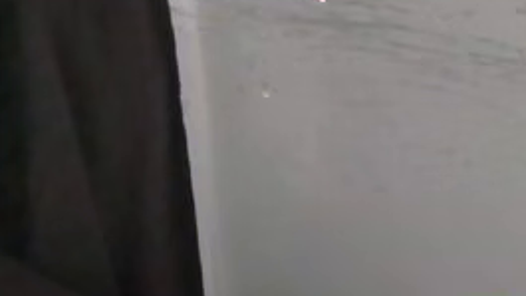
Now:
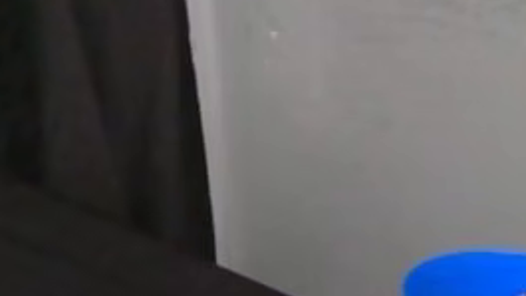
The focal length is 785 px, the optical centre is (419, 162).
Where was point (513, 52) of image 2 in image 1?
[511, 121]
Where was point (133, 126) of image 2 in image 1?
[121, 188]
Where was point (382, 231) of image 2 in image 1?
out of view
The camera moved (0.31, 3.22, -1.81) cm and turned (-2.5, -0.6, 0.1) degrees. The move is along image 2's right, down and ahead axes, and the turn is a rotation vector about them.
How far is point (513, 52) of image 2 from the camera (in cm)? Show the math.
Match in image 1: (511, 121)
Lens distortion: small
Corrected for the turn = (511, 121) rotated by (2.5, 0.6, -0.1) degrees = (520, 86)
Shift in y = 86 - 52 = 34 px
Pixels from centre = 86 - 162 = -76 px
Depth = (focal length * move down - pixels from centre * move ahead) / shift = (785 * 3.22 - (-76) * (-1.81)) / 34 = (2527.7 - 137.56) / 34 = 2390.14 / 34 = 70.3 cm
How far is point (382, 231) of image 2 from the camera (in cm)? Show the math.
Match in image 1: out of view, so can't triangulate
Estimated depth: about 89.1 cm
